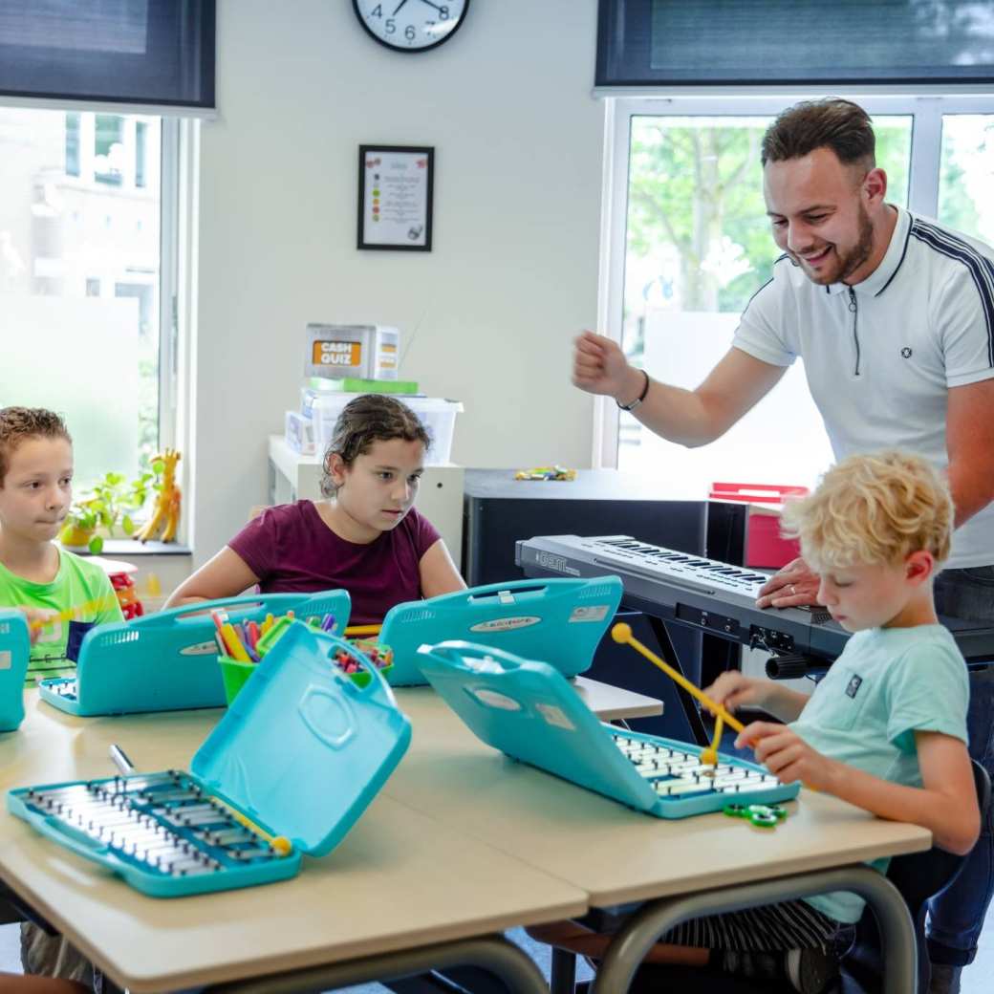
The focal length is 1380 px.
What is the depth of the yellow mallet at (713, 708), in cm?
145.4
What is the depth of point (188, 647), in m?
1.702
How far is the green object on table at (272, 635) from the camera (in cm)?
160.3
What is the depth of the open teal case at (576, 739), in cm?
143.9
